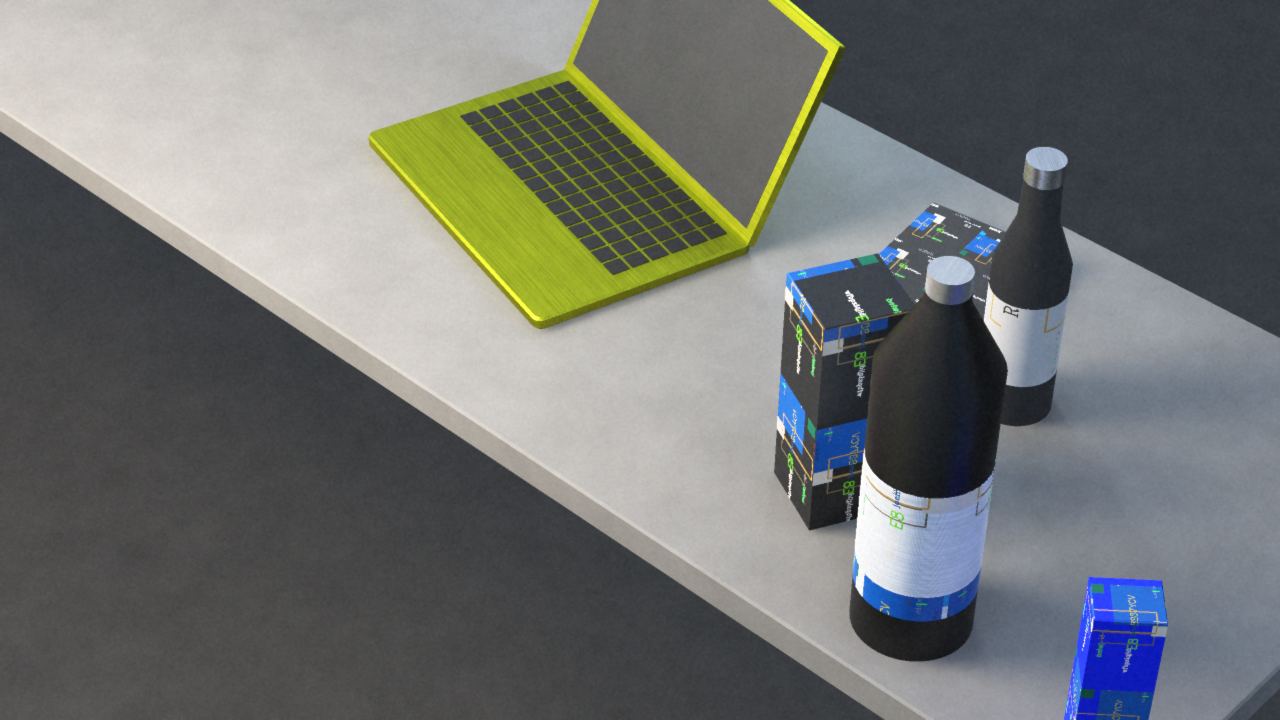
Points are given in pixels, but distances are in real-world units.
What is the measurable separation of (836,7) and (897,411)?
6.844ft

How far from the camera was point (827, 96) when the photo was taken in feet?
11.512

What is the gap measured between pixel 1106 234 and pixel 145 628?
4.324 ft

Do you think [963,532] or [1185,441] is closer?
[963,532]

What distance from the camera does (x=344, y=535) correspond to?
283.9cm

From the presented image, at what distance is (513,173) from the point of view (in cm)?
221.9

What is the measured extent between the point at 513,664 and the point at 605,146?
2.227ft

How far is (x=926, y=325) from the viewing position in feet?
5.401

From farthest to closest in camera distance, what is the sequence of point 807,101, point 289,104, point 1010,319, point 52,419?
1. point 52,419
2. point 289,104
3. point 807,101
4. point 1010,319

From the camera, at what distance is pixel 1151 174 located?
3380 mm

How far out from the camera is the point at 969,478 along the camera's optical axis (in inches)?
66.88

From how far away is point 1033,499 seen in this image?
193.1 centimetres

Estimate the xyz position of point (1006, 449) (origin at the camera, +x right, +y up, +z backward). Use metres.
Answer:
(0.279, -0.068, -1.973)

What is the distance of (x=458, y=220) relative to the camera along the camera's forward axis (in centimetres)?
216.7

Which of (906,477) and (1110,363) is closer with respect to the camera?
(906,477)

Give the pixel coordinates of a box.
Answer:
(830, 381)

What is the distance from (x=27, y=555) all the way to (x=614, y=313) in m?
0.994

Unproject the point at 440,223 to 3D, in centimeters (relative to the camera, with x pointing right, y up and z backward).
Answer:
(-16.8, 11.5, -217.8)
